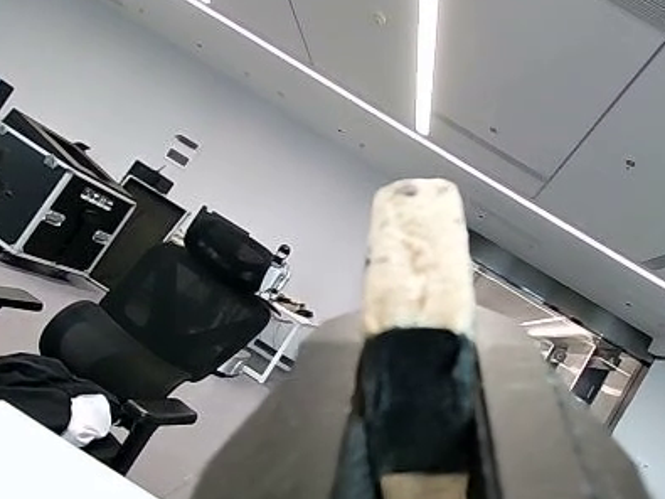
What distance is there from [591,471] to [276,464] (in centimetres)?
3.5

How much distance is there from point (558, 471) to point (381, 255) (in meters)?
0.038

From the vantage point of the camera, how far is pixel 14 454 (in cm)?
63.3

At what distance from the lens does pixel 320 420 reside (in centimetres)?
6.1

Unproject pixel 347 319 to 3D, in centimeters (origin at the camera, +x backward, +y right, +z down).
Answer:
(-8.2, 0.3, 1.1)

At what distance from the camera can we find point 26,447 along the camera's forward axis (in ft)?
2.160

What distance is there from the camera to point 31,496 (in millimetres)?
576

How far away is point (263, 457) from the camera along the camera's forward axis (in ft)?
0.190

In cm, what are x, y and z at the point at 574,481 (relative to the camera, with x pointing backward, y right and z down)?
(-4.9, 2.6, 2.5)

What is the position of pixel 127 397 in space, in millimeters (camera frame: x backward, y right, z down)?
(-1435, -534, 393)

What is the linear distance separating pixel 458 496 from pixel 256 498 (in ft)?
0.103

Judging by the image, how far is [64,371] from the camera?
138.1 centimetres

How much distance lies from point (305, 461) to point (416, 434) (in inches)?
0.68

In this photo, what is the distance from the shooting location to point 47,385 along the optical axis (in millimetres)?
1301

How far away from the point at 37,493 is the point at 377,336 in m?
0.662

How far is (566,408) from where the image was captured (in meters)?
0.058

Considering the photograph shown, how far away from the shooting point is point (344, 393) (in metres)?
0.065
